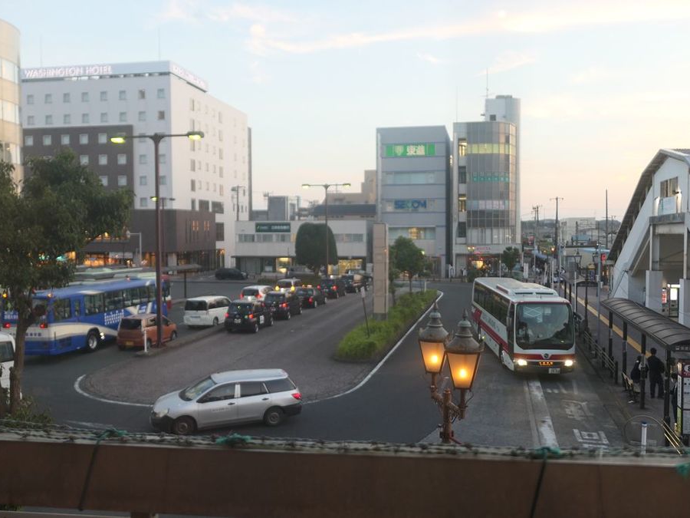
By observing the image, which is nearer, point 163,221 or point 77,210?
point 77,210

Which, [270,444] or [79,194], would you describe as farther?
[79,194]

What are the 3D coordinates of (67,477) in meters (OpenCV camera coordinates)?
(-1.40, 1.10, 3.18)

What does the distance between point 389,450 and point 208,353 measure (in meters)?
22.4

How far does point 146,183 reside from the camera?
74.4 m

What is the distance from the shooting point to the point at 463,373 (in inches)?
287

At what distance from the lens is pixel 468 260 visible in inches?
3101

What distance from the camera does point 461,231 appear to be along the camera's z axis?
7835 centimetres

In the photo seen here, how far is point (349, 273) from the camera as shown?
63.7 metres

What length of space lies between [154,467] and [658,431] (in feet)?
47.5

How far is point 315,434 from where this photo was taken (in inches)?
563

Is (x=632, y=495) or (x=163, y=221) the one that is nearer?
(x=632, y=495)

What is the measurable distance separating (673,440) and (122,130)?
70.6 meters

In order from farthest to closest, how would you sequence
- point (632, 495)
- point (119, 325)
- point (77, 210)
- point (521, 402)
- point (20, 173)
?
point (20, 173)
point (119, 325)
point (521, 402)
point (77, 210)
point (632, 495)

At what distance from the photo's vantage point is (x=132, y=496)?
3099mm

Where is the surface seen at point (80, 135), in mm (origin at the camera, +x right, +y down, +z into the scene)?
(-31554, -14713, 75389)

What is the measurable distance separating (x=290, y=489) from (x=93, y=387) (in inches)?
703

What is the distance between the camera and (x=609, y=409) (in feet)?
55.0

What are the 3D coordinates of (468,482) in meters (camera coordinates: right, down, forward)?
(0.57, 1.03, 2.87)

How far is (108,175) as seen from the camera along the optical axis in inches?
2941

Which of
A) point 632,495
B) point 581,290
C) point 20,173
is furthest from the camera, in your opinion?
point 581,290

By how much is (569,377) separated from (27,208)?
1729 centimetres

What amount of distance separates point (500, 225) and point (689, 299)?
51.4 meters
